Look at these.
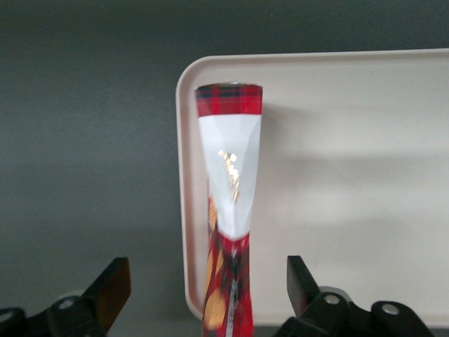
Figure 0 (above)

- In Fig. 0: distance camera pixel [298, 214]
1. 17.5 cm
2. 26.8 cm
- 2. 26.8 cm
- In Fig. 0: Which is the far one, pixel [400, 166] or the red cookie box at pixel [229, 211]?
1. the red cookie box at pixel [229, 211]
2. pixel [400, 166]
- 2. pixel [400, 166]
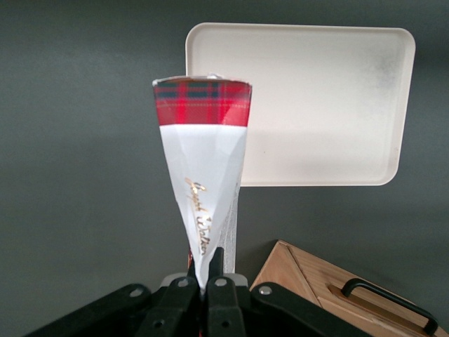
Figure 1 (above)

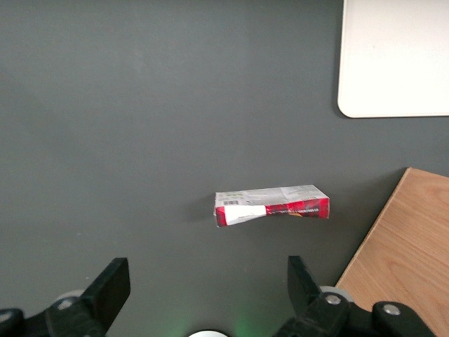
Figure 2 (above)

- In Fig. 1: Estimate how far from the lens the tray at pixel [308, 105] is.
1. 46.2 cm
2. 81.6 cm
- 1. 46.2 cm
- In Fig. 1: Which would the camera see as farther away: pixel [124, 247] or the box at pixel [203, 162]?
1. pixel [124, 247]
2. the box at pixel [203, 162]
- 1. pixel [124, 247]
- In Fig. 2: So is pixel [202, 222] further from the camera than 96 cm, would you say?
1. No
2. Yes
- 1. No
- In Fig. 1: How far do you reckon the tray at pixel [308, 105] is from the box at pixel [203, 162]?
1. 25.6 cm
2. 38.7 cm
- 2. 38.7 cm
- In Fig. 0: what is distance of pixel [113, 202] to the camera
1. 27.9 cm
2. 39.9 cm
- 1. 27.9 cm
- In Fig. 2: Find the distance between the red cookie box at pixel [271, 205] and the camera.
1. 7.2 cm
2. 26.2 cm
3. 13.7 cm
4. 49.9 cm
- 4. 49.9 cm
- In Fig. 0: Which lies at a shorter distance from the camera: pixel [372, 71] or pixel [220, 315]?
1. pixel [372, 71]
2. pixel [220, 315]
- 2. pixel [220, 315]
